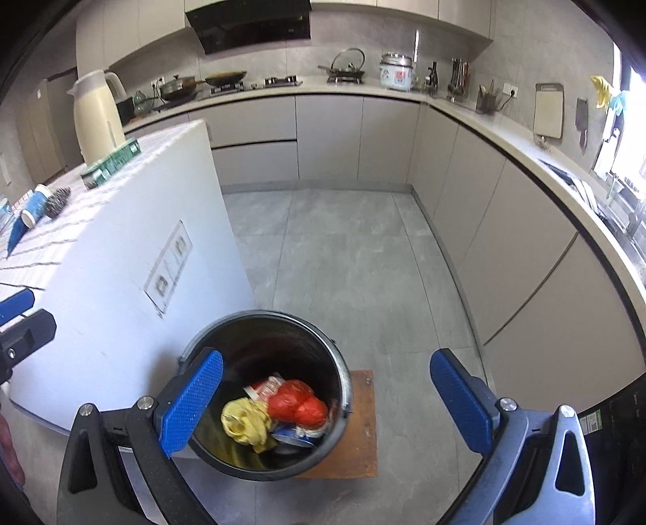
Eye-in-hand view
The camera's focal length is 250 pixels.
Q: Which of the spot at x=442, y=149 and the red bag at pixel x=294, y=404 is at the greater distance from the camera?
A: The spot at x=442, y=149 is the more distant one.
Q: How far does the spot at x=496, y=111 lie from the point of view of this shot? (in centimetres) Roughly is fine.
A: The depth is 111 centimetres.
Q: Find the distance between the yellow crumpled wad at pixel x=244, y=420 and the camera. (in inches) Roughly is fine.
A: 14 inches or so.
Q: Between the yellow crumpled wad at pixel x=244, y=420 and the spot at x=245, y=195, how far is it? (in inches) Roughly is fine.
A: ~68 inches
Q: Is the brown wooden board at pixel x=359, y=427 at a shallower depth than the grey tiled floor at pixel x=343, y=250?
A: yes
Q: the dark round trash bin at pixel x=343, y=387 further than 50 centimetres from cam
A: no
